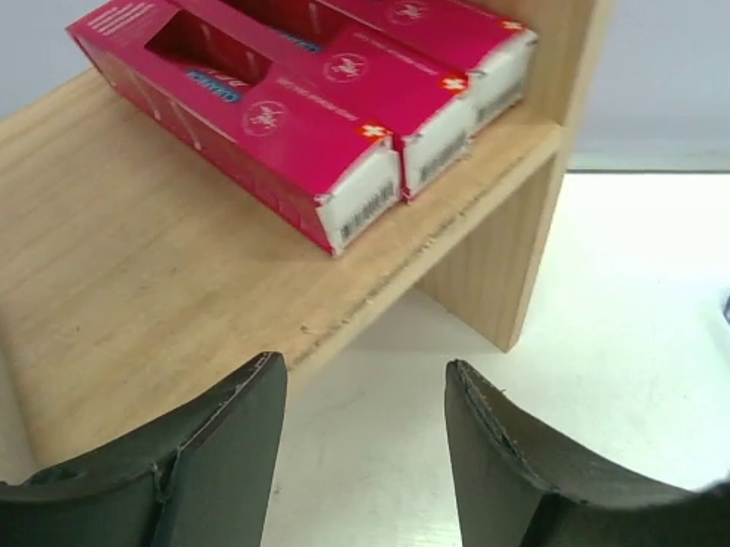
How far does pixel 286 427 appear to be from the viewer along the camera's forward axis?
1.318 ft

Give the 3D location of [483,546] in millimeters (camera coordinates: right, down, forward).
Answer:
(20, 46, 94)

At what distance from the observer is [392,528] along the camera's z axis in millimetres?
356

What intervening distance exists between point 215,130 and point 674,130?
0.438 m

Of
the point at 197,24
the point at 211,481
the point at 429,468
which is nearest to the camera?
the point at 211,481

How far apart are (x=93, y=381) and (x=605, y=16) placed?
0.217m

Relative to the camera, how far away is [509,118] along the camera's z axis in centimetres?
24.3

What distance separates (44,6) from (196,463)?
526 millimetres

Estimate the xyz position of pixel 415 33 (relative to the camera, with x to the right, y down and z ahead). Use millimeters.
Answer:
(19, -90, 222)

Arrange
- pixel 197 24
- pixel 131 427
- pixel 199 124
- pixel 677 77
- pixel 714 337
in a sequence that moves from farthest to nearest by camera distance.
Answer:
pixel 677 77 > pixel 714 337 > pixel 197 24 > pixel 199 124 > pixel 131 427

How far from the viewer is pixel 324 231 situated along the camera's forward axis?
7.83 inches

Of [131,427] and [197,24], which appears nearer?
[131,427]

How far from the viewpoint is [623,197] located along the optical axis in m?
0.488

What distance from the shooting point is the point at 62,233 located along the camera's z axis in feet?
0.762

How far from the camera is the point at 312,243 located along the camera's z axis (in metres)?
0.216

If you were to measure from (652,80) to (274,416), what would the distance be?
17.69 inches

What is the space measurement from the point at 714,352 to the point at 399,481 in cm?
24.3

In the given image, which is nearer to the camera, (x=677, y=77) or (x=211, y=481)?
(x=211, y=481)

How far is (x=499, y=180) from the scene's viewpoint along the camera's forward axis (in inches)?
8.93

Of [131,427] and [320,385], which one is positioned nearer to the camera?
[131,427]

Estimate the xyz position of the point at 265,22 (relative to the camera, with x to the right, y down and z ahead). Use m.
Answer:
(-0.046, -0.117, 0.278)

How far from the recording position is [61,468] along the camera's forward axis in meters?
0.078

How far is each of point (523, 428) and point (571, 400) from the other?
0.325m
